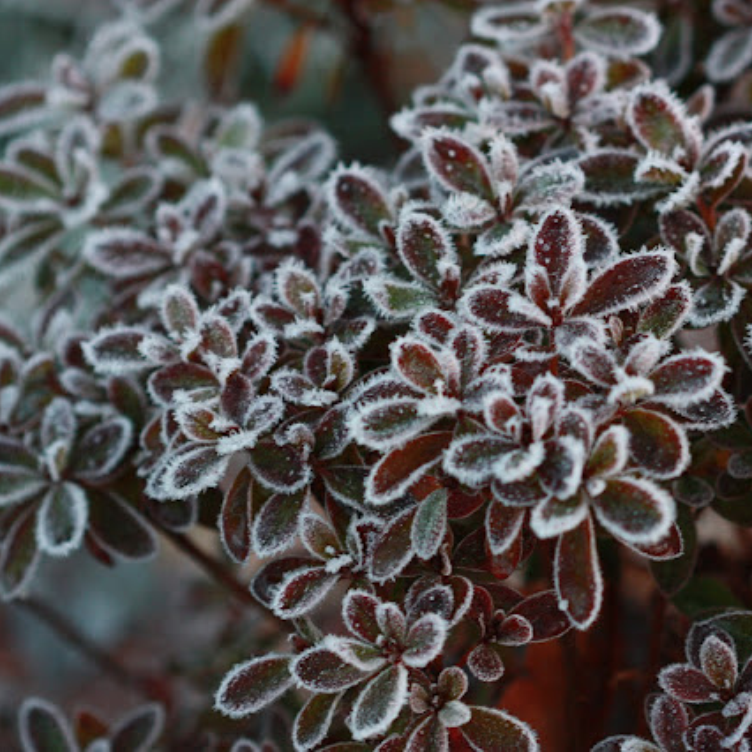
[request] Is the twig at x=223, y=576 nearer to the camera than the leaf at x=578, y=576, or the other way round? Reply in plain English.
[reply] Of the leaf at x=578, y=576 and the twig at x=223, y=576, nearest the camera position is the leaf.
